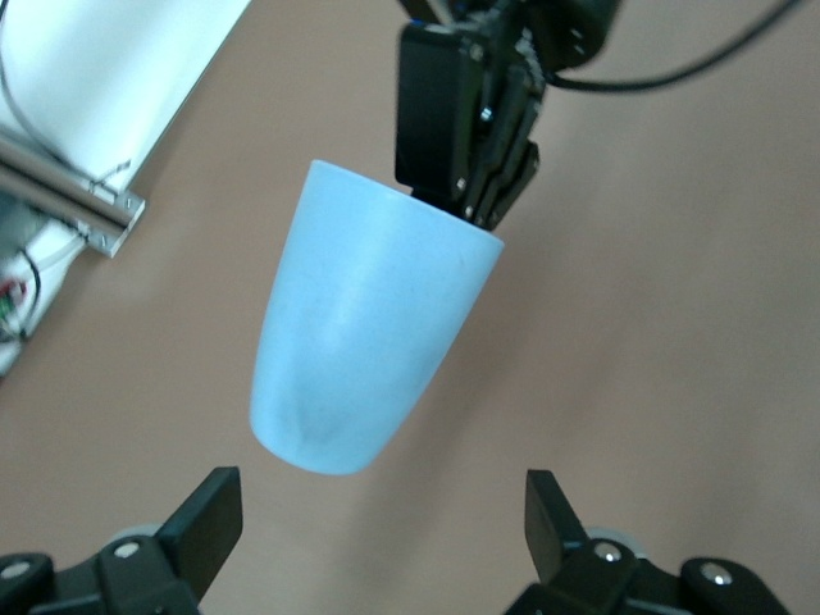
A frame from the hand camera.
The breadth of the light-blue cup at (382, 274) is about ninety-six millimetres.
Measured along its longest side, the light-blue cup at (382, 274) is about one hundred fifty-one millimetres.
